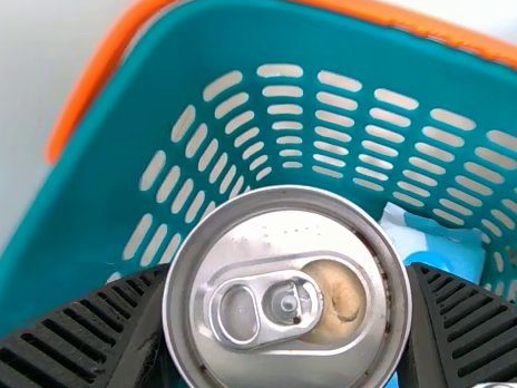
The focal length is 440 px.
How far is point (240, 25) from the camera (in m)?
0.209
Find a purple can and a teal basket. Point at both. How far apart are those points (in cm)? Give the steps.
Purple can: at (232, 239), depth ~ 10.7 cm
Teal basket: at (410, 59), depth ~ 21.6 cm
Gap in the image plane ~ 11.1 cm
Depth gap = 21.6 - 10.7 = 10.9 cm
Total distance = sqrt(gap in the image plane**2 + depth gap**2) = sqrt(11.1**2 + 10.9**2) = 15.6 cm
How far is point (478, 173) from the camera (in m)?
0.279
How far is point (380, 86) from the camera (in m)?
0.242
